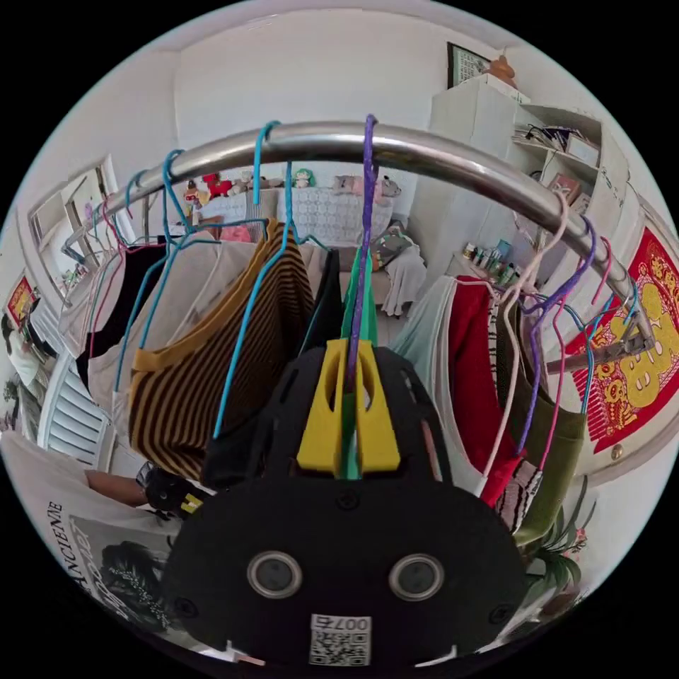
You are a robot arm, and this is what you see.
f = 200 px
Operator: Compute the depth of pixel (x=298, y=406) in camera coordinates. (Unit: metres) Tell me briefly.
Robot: Approximately 0.078 m.
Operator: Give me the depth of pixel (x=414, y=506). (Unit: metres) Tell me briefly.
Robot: Roughly 0.041 m from the viewpoint.
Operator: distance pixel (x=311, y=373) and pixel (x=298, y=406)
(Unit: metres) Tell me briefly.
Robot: Somewhere around 0.019 m.
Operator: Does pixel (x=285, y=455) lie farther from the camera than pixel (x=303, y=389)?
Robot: Nope.
